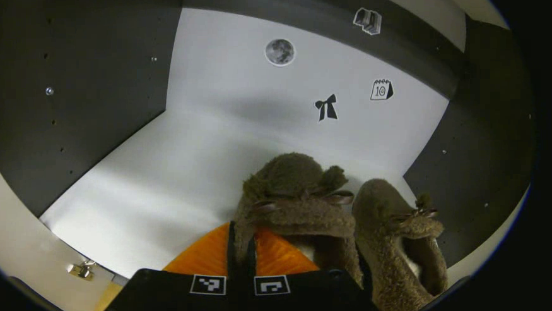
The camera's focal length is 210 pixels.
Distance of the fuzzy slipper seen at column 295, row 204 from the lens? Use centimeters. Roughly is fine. 13 cm
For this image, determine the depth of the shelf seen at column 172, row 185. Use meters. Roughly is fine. 0.20 m
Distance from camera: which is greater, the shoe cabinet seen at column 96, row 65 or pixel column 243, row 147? Pixel column 243, row 147
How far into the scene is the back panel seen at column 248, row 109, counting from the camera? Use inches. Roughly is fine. 12 in
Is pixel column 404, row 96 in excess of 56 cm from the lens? No
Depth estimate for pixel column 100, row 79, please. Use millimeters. 124 mm
